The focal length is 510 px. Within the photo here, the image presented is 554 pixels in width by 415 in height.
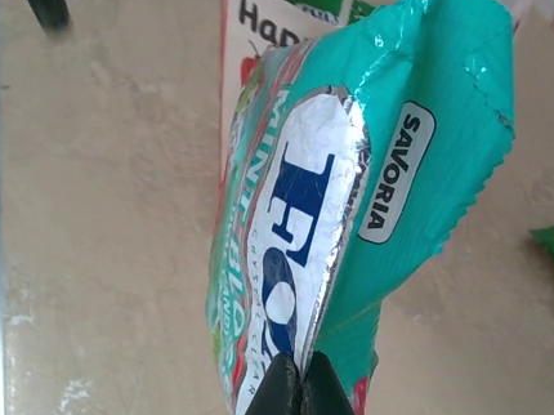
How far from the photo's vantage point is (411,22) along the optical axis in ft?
0.239

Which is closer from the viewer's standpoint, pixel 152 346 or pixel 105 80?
pixel 152 346

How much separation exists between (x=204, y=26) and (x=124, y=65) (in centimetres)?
11.5

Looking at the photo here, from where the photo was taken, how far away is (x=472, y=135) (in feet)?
0.264

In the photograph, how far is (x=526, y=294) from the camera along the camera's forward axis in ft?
1.504

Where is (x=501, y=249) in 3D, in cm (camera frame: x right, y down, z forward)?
(21.8, 4.1, 48.3)

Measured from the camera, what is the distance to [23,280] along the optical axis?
444 millimetres

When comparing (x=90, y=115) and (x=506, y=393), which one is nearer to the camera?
(x=506, y=393)

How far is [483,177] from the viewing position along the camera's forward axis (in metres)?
0.085

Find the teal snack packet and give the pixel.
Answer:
(401, 160)

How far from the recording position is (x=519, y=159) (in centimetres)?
54.7

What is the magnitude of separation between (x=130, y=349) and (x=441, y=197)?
378mm

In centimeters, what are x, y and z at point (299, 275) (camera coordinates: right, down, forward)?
(0.4, 1.1, 8.5)

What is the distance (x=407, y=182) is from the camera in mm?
86

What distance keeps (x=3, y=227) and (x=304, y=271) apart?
1.525ft

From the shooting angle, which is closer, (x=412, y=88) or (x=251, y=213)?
(x=412, y=88)

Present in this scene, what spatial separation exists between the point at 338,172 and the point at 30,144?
520mm

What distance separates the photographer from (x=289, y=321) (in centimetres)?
8.7
